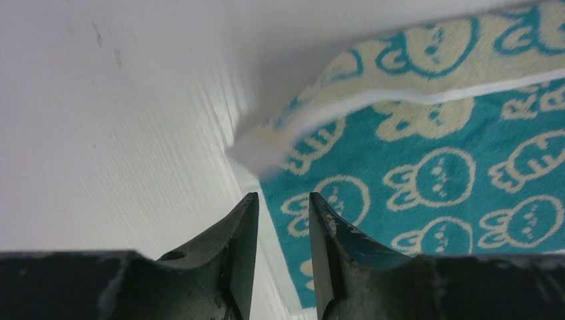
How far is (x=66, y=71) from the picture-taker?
0.576 feet

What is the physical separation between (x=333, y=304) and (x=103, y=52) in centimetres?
19.0

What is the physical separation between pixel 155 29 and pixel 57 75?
70mm

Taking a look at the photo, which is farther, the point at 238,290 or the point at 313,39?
the point at 313,39

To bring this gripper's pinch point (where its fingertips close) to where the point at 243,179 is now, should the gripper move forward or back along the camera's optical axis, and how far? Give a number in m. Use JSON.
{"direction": "forward", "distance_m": 0.059}

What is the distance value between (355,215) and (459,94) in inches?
4.39

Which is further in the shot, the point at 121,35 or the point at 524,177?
the point at 524,177

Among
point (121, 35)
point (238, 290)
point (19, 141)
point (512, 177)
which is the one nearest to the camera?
point (238, 290)

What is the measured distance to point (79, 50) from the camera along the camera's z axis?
0.171 m

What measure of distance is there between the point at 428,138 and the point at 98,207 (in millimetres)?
246

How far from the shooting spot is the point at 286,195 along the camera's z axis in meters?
0.215

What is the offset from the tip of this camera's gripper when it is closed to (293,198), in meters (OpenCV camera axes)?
(0.007, 0.009, 0.067)

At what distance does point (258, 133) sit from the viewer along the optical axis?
0.641ft

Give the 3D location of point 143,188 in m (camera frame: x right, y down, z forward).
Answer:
(-0.105, 0.020, 0.209)

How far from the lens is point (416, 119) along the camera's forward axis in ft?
0.642

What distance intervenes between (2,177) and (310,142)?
218mm

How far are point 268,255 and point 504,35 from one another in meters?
0.224

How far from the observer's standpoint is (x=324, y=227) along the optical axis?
0.312 feet

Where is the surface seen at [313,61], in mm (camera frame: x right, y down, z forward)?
(16, -62, 179)

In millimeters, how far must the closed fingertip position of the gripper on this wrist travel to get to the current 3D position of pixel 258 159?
60

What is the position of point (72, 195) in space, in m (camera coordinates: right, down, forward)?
(-0.157, 0.025, 0.209)

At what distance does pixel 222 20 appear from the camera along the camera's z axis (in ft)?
0.551

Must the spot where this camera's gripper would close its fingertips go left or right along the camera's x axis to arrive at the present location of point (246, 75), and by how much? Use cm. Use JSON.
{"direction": "left", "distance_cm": 2.4}

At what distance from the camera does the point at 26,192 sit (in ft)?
0.678

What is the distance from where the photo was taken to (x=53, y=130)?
7.46 inches

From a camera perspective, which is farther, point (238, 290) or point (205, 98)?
point (205, 98)

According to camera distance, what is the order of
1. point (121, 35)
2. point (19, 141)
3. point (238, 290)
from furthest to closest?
point (19, 141), point (121, 35), point (238, 290)
